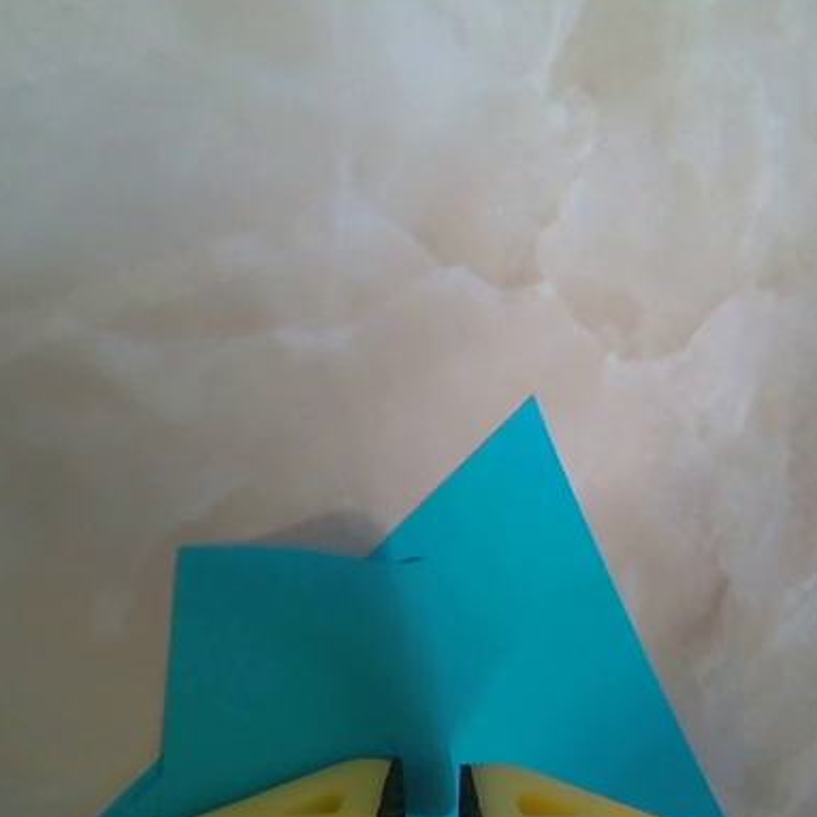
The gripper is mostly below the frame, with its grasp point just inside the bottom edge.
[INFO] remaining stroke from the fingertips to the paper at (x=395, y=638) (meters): 0.006
